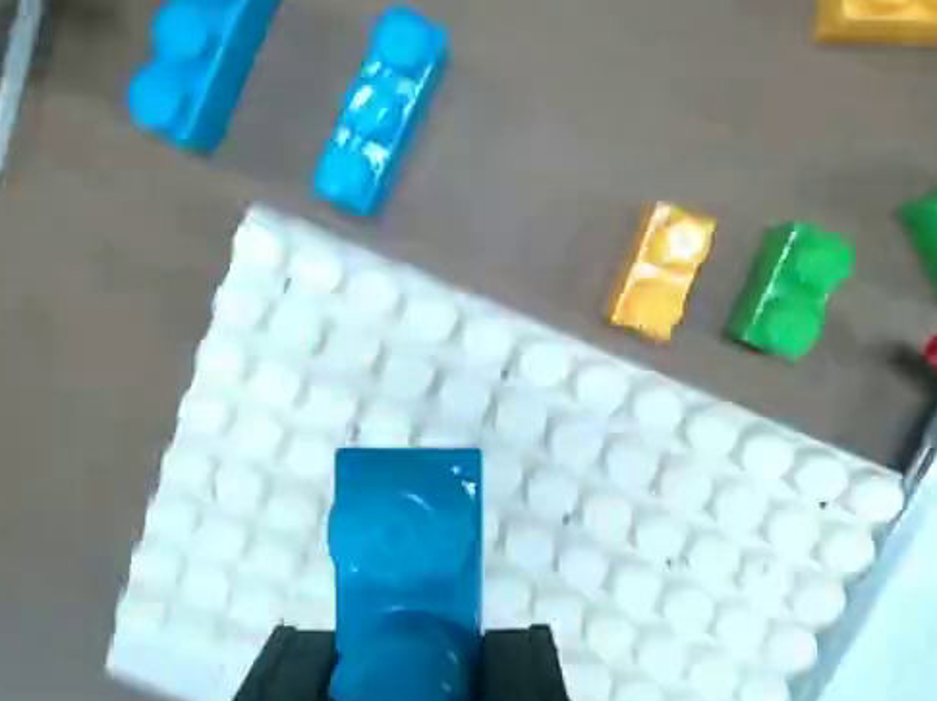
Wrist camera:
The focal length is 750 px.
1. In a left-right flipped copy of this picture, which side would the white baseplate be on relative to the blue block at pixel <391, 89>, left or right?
Left.
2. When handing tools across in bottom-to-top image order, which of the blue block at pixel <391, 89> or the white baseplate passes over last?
The blue block.
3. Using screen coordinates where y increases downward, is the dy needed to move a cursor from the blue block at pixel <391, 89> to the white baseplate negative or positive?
Positive.
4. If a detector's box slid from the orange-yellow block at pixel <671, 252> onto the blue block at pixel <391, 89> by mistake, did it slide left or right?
Left.
